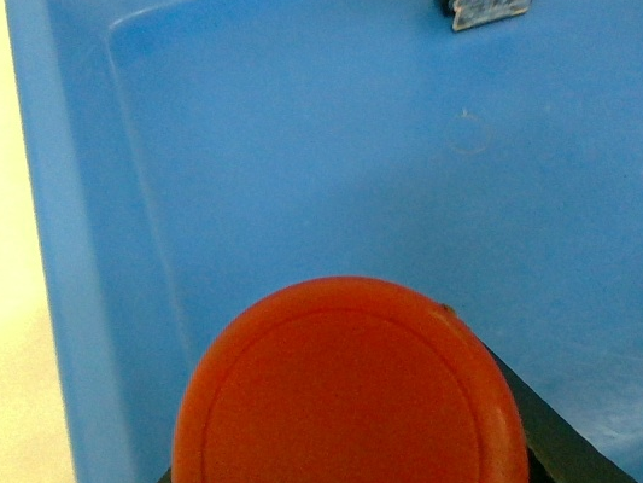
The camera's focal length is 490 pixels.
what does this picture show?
a close view of a round orange-red lid or cap over a blue tray, with a small metallic piece at the top edge and a pale yellow surface on the left.
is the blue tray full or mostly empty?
it looks mostly empty in the part that's visible.
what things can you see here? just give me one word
lid
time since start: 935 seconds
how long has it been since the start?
935 seconds
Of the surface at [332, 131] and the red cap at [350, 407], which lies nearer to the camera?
the red cap at [350, 407]
